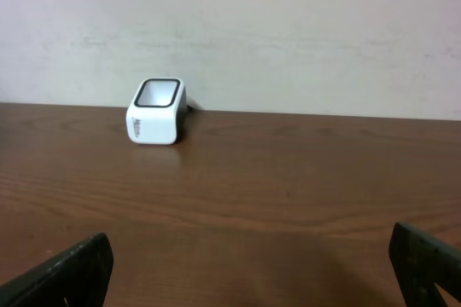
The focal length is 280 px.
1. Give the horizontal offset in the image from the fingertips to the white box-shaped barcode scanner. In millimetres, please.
left by 146 millimetres
